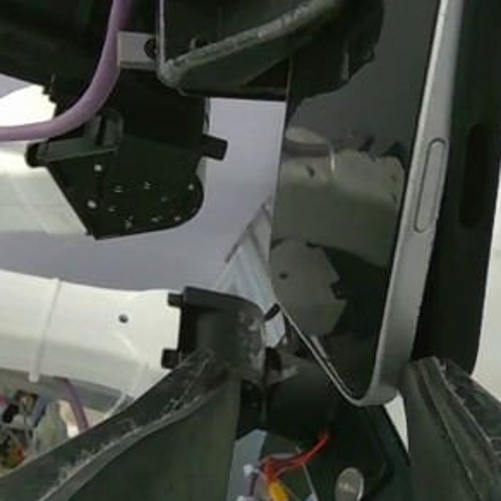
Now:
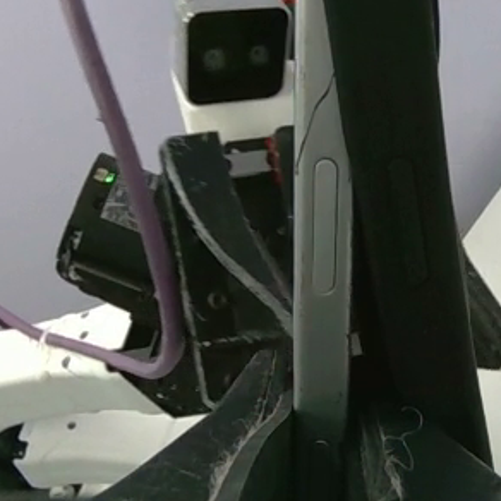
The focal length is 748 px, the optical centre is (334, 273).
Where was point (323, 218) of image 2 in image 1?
moved
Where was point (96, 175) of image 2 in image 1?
moved
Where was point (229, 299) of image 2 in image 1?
moved
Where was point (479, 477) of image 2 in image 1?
on the gripper
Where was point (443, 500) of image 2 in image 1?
on the gripper
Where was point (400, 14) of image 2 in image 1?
moved
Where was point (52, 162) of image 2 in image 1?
out of view
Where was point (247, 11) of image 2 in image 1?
out of view
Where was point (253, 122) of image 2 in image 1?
out of view
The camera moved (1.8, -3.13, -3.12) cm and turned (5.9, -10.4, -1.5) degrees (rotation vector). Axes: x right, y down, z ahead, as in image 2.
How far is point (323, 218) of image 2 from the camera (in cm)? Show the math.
In image 1: it moved, so can't triangulate
Depth ≈ 10.2 cm
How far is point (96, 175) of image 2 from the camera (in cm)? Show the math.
In image 1: it moved, so can't triangulate
Depth ≈ 34.0 cm
